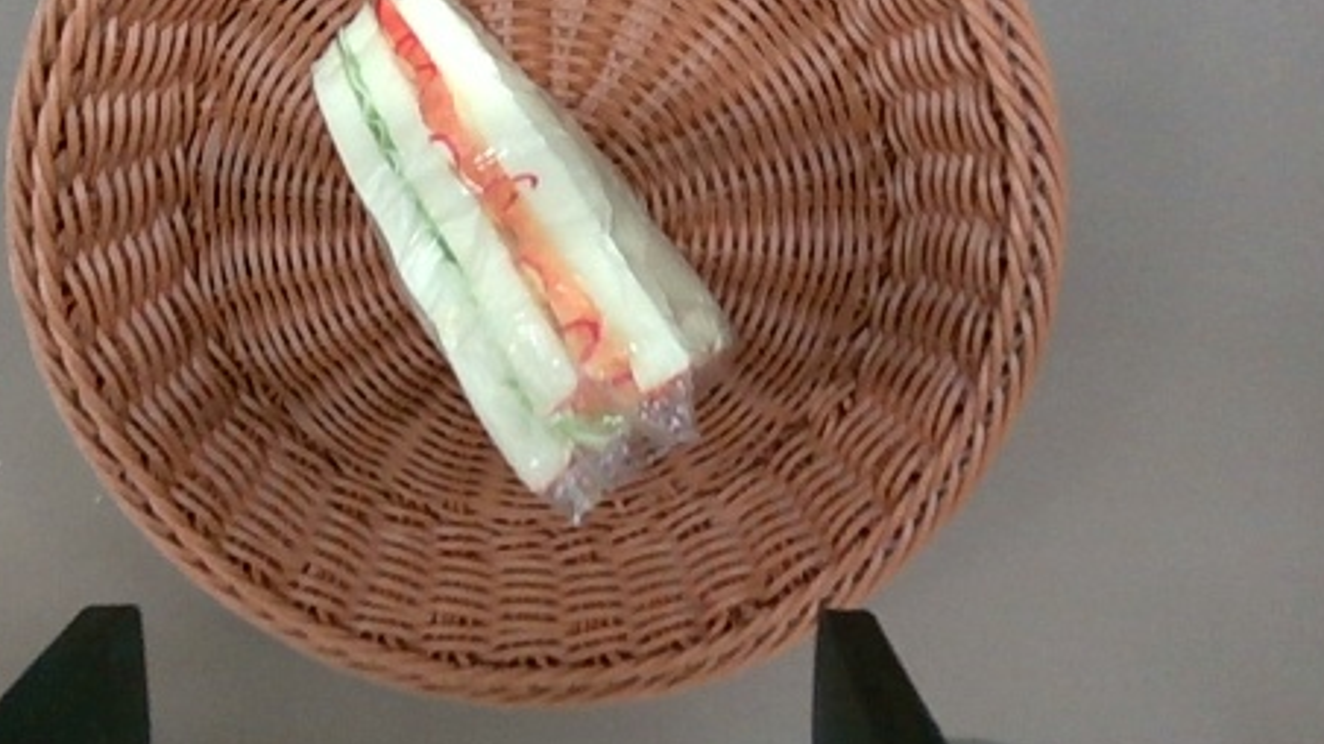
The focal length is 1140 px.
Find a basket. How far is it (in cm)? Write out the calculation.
Pixel: (859, 71)
Endpoints: (31, 335), (1042, 46)
Size in the image = √((1042 − 31)² + (335 − 46)²) = 1051 px
Physical size ≈ 28.8 cm
Depth = focal length × physical size ÷ size in the image = 1140 × 28.8 ÷ 1051 = 31.2 cm
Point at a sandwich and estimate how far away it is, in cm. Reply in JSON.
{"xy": [511, 232], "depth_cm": 26.7}
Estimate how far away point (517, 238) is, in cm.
26.5
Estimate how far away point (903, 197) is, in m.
0.346
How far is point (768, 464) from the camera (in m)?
0.374
